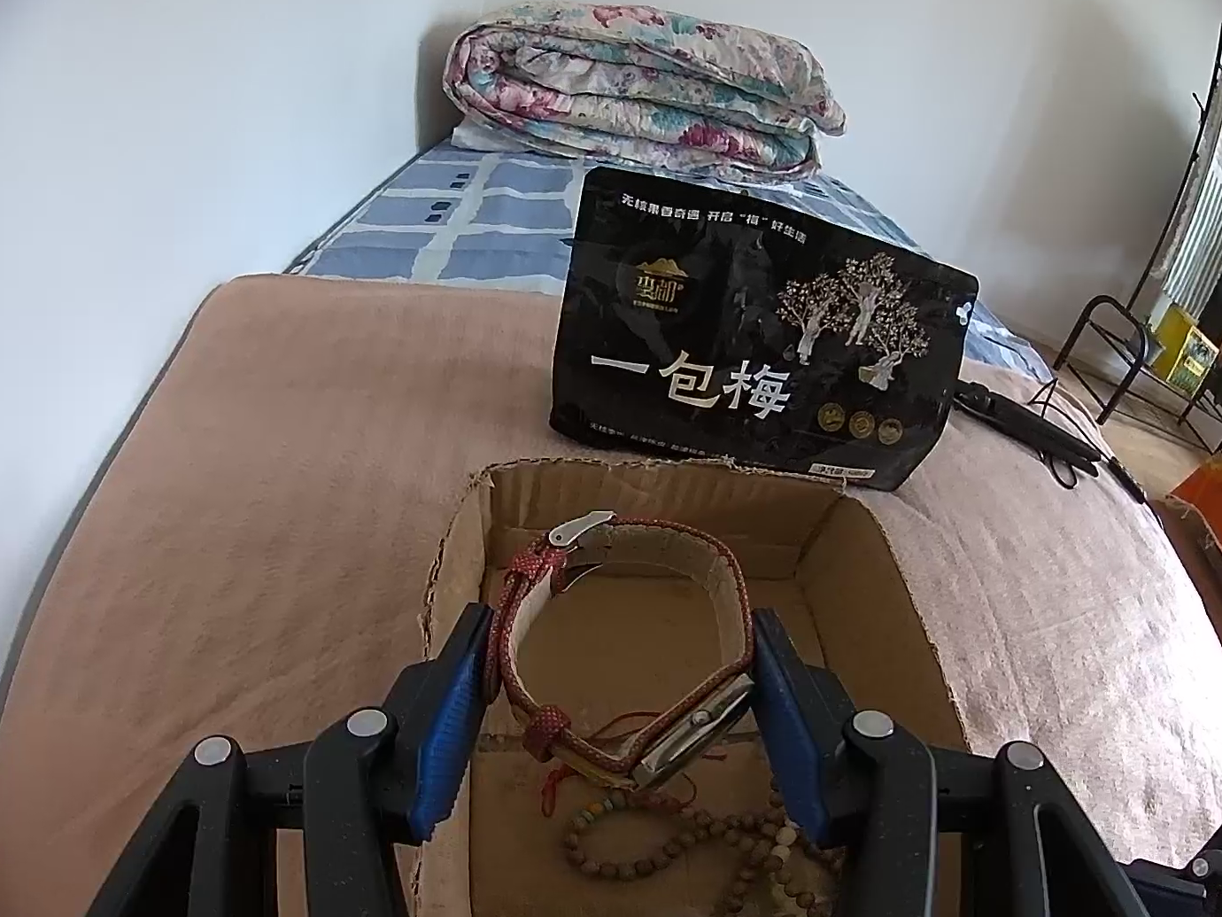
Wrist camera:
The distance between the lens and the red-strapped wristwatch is 4 in.
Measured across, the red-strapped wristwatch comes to 2 in.
